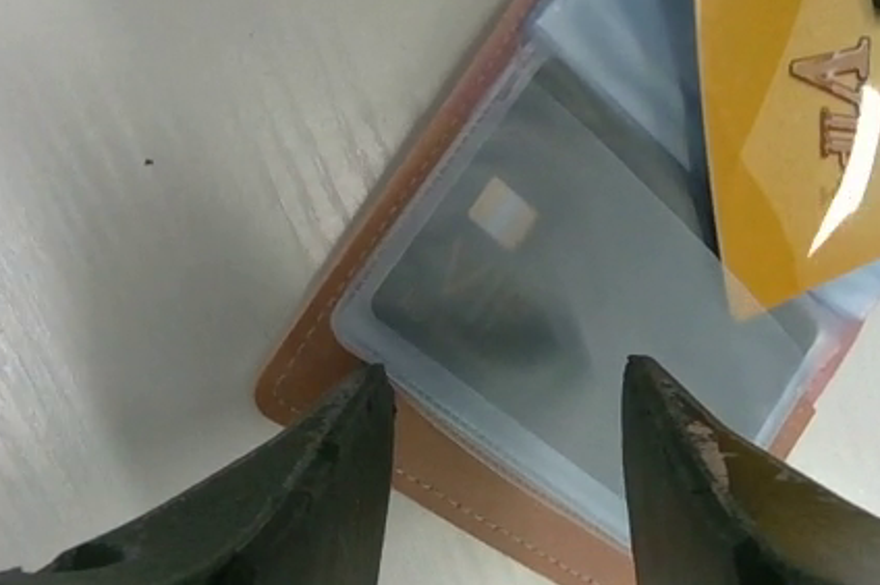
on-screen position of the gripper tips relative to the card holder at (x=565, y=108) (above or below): below
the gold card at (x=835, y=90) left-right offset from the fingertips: right 2.3 in
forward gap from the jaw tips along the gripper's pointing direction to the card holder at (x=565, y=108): 1.8 in
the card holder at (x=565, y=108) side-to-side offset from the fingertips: right 0.4 in
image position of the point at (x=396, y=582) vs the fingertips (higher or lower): lower
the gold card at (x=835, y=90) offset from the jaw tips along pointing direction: 1.6 in
